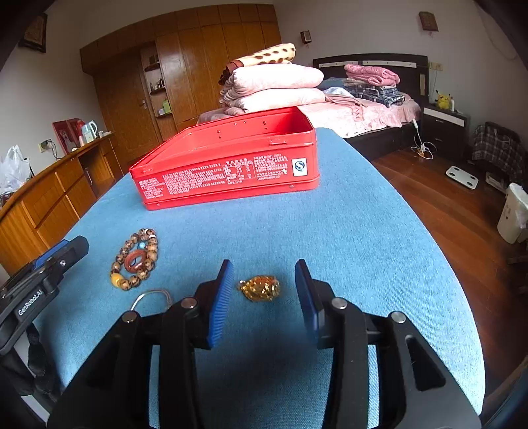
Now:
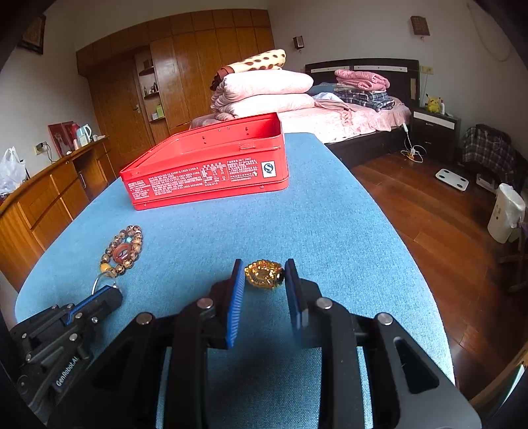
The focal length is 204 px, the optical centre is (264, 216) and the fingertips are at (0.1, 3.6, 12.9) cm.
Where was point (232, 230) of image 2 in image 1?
[264, 236]
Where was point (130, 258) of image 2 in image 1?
[145, 268]
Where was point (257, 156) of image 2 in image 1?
[288, 152]
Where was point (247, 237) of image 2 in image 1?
[284, 245]
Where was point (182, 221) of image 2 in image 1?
[204, 225]
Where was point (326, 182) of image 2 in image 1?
[358, 183]
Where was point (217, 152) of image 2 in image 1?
[245, 148]
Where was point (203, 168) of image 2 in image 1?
[226, 164]
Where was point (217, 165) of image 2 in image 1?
[243, 161]
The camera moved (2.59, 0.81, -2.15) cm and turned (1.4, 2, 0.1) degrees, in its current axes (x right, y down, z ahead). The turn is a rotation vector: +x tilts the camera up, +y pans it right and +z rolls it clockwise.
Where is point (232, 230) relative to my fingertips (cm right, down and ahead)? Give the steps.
In image 1: (264, 236)
Lens distortion: small
Without the rotation = (264, 236) rotated by (-1.4, -2, -0.1) degrees = (257, 241)
Disparity in x = 257 - 232 = 25 px
Pixels from centre = 257 - 264 = -7 px
Depth = (focal length × move right - pixels from centre × move ahead) / disparity = (204 × 2.59 - (-7) × (-2.15)) / 25 = (528.36 - 15.05) / 25 = 513.31 / 25 = 20.5 cm
Right of the camera = (x - centre x) × depth / focal length = (232 - 264) × 20.5 / 204 = -3.2 cm
Down from the camera = (y - centre y) × depth / focal length = (230 - 216) × 20.5 / 204 = 1.4 cm
From the fingertips = (right, down, depth) - fingertips = (-3.2, 1.4, 20.5) - (0.1, 3.6, 12.9) = (-3.3, -2.2, 7.6) cm
Between the fingers? no
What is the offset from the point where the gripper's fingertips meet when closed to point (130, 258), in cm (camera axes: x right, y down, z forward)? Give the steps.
In image 1: (145, 268)
Lens distortion: large, but it mostly cancels out here
Without the rotation = (145, 268) rotated by (-1.4, -2, -0.1) degrees = (135, 275)
Disparity in y = 275 - 258 = 17 px
Pixels from centre = 275 - 216 = 59 px
Depth = (focal length × move down - pixels from centre × move ahead) / disparity = (204 × 0.81 - 59 × (-2.15)) / 17 = (165.24 - (-126.85)) / 17 = 292.09 / 17 = 17.2 cm
Right of the camera ≈ -13.6 cm
Down from the camera ≈ 4.2 cm
From the fingertips = (right, down, depth) - fingertips = (-13.6, 4.2, 17.2) - (0.1, 3.6, 12.9) = (-13.7, 0.6, 4.3) cm
Between the fingers? no
